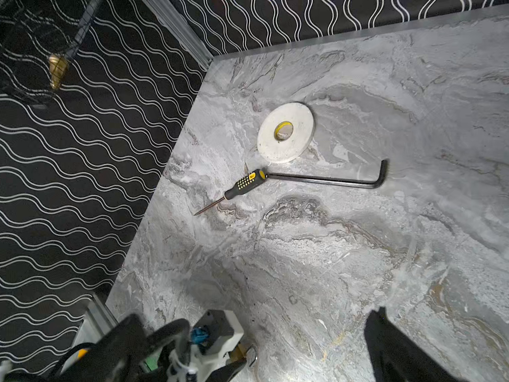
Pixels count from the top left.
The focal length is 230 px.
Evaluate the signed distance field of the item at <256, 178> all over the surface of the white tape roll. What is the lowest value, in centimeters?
2.6 centimetres

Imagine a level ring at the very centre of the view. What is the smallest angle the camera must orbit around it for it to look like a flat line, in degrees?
51 deg

